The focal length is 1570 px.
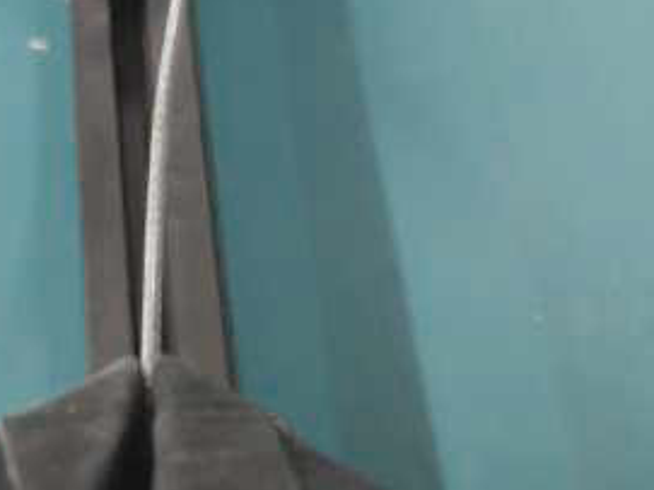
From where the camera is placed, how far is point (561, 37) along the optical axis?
0.29 m

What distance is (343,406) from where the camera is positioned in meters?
0.25

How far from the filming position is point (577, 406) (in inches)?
9.67

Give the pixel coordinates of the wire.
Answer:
(160, 167)

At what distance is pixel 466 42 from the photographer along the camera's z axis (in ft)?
0.97

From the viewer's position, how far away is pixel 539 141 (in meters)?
0.28

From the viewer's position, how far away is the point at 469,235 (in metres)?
0.27

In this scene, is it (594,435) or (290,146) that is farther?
(290,146)

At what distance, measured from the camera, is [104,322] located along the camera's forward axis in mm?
217

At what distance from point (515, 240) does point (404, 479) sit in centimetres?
4.9

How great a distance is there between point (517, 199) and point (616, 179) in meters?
0.02

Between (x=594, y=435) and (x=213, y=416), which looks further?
(x=594, y=435)

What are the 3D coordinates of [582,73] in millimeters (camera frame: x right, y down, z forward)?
(45, -30, 288)

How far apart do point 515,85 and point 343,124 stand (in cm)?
3.1

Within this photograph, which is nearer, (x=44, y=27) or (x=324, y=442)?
(x=324, y=442)

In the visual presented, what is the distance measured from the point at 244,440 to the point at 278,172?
6.37 inches

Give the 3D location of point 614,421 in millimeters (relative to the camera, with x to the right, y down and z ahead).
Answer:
(44, 27, 244)

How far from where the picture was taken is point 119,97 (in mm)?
247
